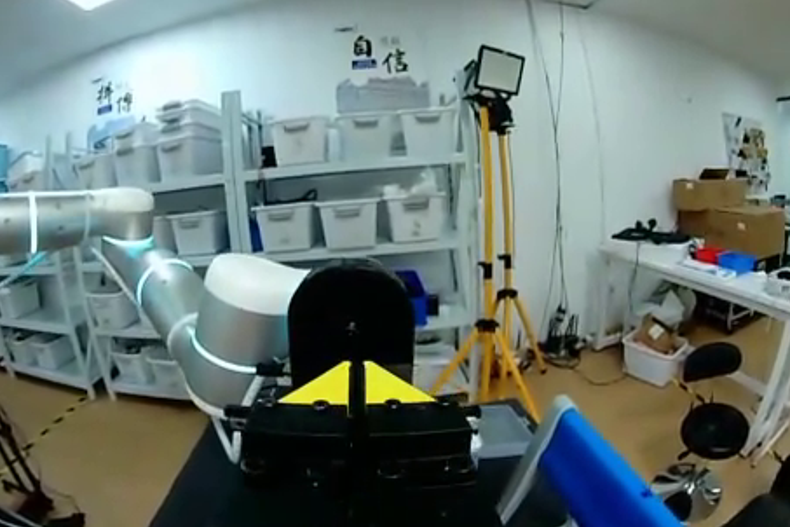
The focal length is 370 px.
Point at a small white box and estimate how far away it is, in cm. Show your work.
Location: (346, 219)
Opposite edges: (323, 226), (375, 222)
Size in the image = sqrt((375 - 323)^2 + (226 - 222)^2) = 52 px
Physical size ≈ 24.4 cm
Distance = focal length * physical size / size in the image = 370 * 24.4 / 52 = 173.6 cm
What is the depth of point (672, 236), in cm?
159.6
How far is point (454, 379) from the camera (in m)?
1.896
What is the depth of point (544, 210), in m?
2.316
